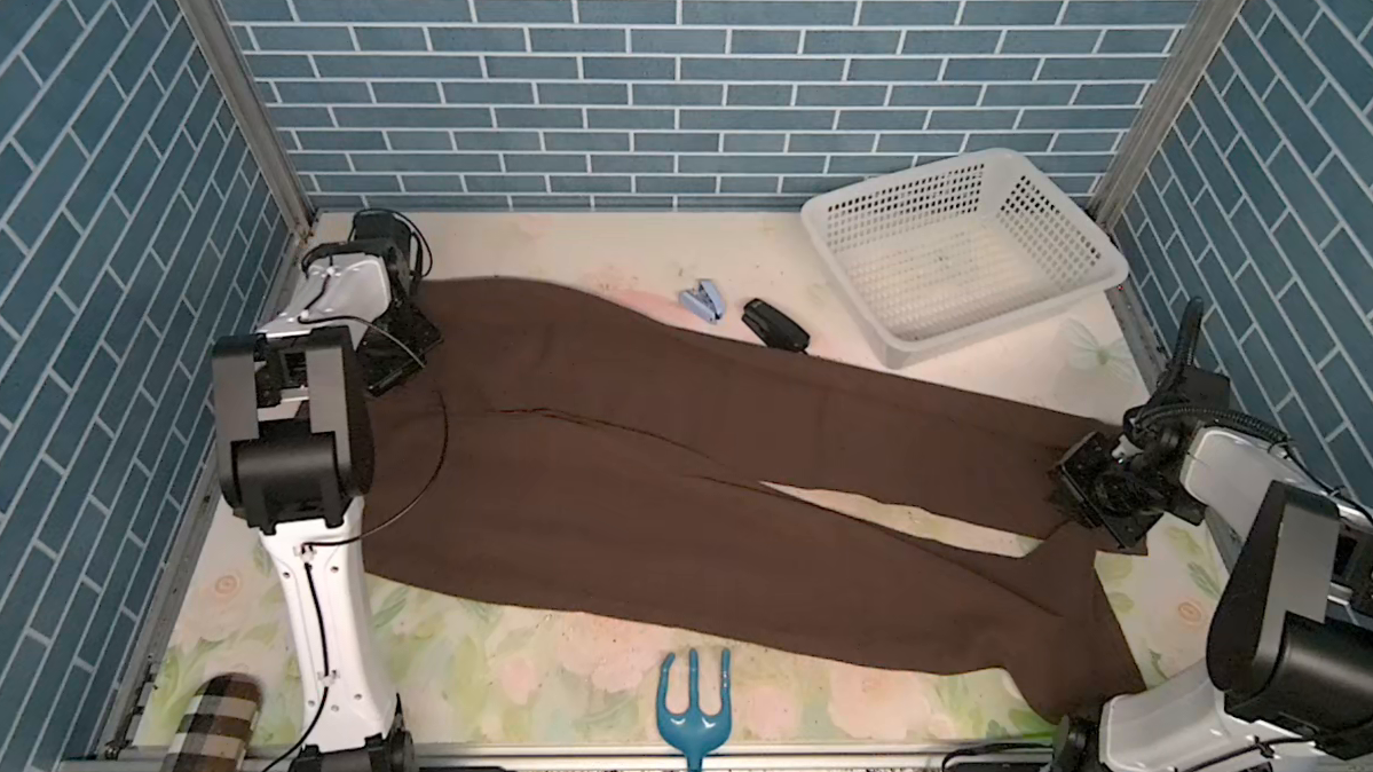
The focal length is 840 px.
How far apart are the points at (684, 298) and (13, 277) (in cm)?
70.1
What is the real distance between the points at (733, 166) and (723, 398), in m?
0.364
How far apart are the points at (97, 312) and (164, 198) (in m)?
0.167
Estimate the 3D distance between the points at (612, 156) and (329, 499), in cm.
70.6
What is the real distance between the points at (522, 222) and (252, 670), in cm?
64.3
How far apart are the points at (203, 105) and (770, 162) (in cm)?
72.9
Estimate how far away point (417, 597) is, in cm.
87.7
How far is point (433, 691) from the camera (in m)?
0.823
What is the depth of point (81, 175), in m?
0.810
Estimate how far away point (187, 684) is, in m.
0.824
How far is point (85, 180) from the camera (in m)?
0.811
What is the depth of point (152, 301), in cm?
92.0
